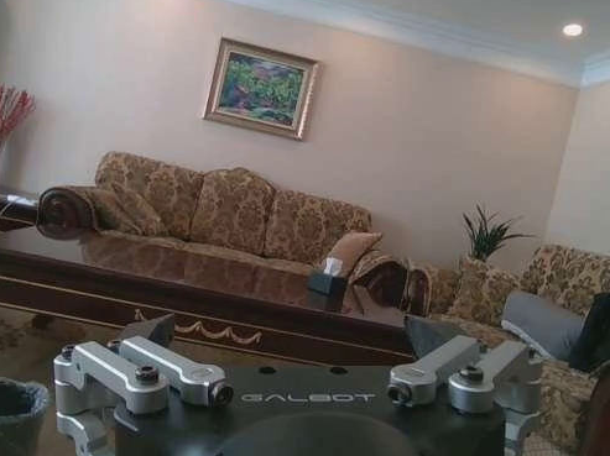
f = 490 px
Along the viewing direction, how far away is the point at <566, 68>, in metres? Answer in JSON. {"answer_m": 4.118}
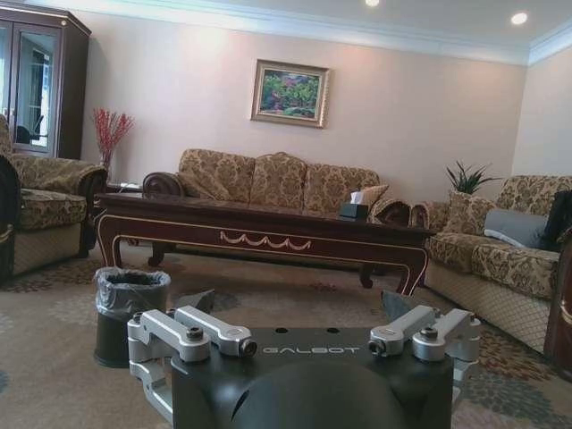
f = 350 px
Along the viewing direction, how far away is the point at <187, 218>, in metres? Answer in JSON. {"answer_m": 1.723}
